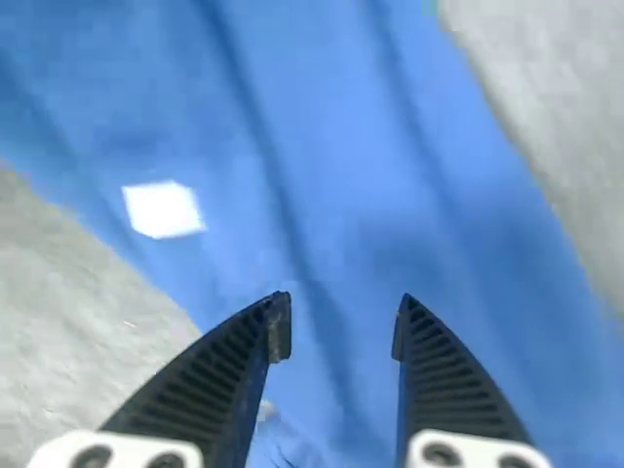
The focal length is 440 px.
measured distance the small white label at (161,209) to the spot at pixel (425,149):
10 cm.
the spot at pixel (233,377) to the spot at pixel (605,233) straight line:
15 cm.
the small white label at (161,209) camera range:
16 cm.
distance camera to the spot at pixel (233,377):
10 cm.
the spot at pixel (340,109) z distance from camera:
15 cm.
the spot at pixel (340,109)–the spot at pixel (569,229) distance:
10 cm.
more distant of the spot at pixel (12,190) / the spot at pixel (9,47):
The spot at pixel (12,190).
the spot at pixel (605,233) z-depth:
16 cm.
